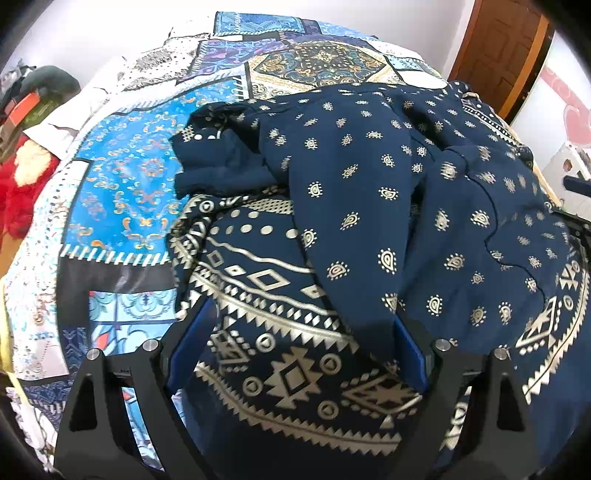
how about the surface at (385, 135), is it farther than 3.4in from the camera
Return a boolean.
true

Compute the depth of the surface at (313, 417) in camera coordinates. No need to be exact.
10cm

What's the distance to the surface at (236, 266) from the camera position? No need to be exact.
16cm

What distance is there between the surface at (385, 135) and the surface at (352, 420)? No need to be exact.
18cm

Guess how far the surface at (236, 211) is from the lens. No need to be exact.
19cm

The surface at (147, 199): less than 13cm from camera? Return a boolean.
false

